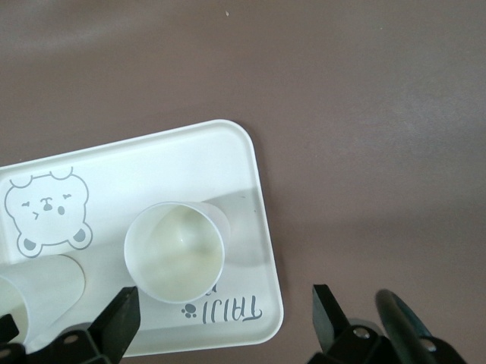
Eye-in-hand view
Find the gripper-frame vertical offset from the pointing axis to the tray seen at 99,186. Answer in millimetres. It's 39 mm up in the gripper's frame.
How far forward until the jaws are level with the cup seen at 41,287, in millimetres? The cup seen at 41,287 is 86 mm ahead.
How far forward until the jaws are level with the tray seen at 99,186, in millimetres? The tray seen at 99,186 is 153 mm ahead.
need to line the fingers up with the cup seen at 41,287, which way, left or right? Looks like left.
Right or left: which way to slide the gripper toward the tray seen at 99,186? Left, as far as I can tell.
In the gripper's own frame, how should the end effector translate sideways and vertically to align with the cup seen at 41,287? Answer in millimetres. Move 165 mm left and 41 mm down.
